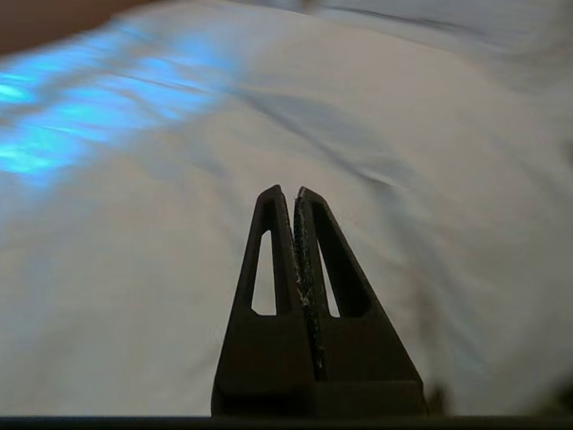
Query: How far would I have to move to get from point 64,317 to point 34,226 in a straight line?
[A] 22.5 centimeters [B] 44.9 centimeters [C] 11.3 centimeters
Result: A
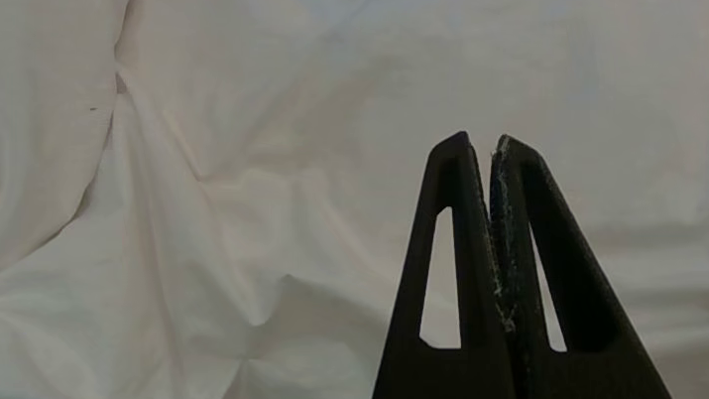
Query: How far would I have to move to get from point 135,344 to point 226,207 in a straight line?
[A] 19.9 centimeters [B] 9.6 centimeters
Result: B
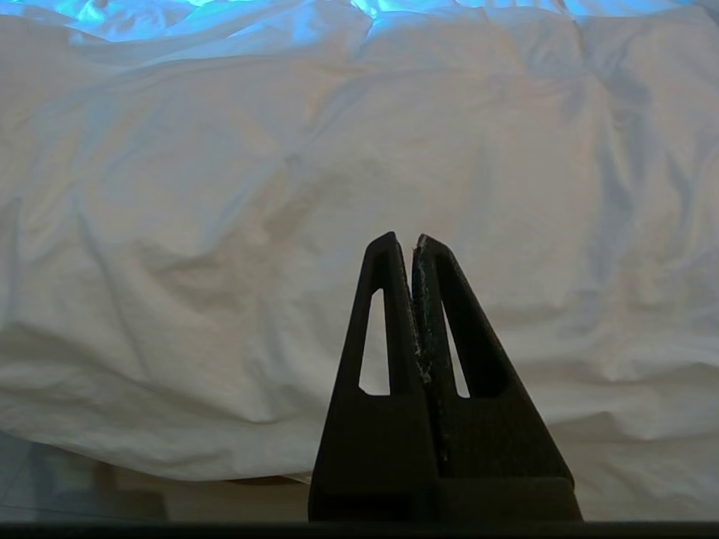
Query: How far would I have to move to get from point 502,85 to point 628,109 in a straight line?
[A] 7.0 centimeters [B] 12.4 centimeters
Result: B
